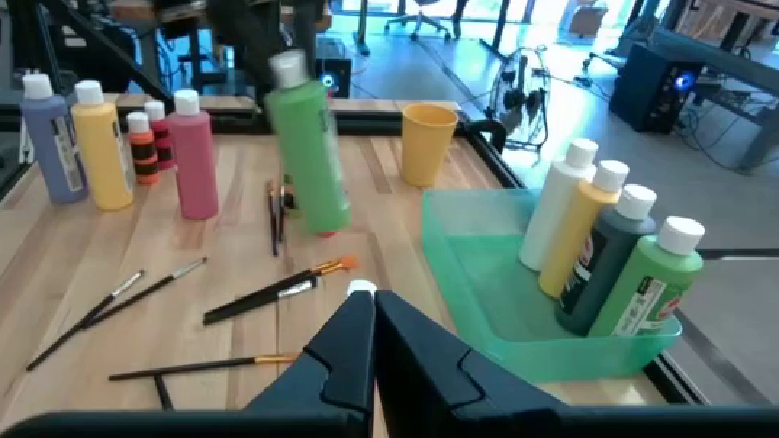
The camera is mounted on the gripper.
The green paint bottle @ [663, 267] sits 37.5 cm from the camera.
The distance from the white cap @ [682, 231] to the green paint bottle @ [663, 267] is 3.2 cm.
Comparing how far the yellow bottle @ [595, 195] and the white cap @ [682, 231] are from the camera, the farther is the yellow bottle.
